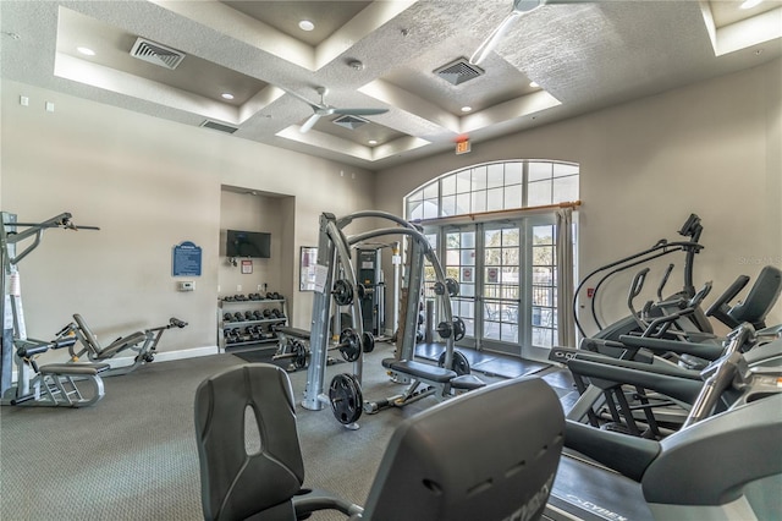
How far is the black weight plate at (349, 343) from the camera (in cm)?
352.3
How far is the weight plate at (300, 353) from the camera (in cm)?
470.3
